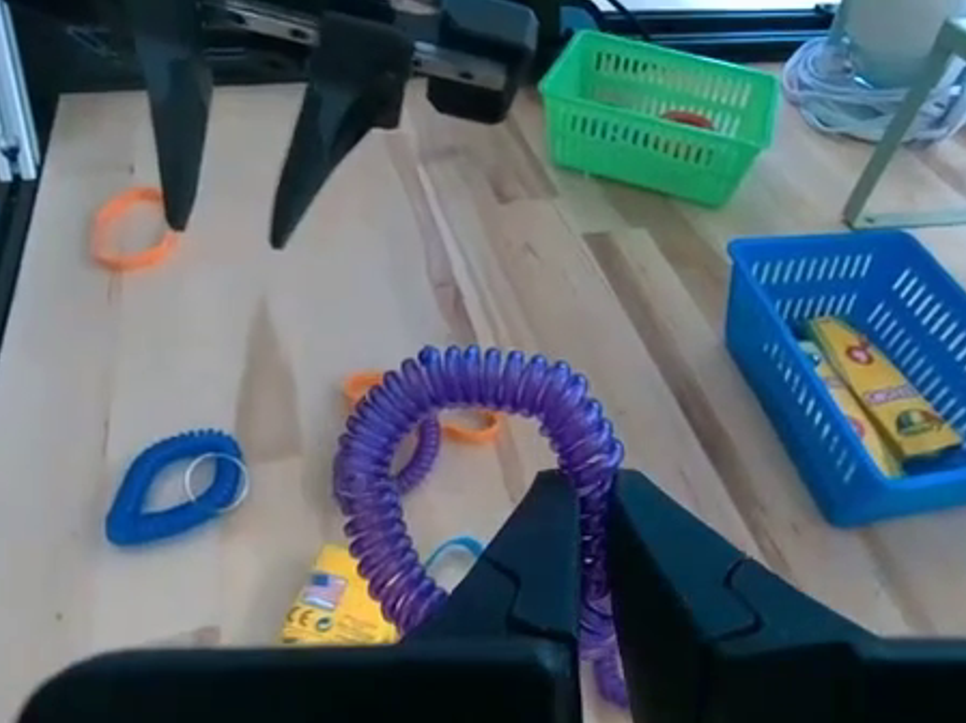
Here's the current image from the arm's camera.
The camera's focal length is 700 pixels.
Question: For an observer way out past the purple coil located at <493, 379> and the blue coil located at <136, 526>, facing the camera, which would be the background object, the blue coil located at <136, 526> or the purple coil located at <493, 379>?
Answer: The purple coil

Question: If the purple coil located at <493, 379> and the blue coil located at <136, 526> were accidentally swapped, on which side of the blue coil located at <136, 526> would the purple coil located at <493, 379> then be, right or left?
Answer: Left

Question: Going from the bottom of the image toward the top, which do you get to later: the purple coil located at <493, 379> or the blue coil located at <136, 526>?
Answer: The purple coil

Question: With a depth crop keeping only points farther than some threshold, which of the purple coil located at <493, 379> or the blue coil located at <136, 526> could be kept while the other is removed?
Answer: The blue coil

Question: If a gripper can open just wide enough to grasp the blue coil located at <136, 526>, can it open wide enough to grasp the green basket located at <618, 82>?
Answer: No

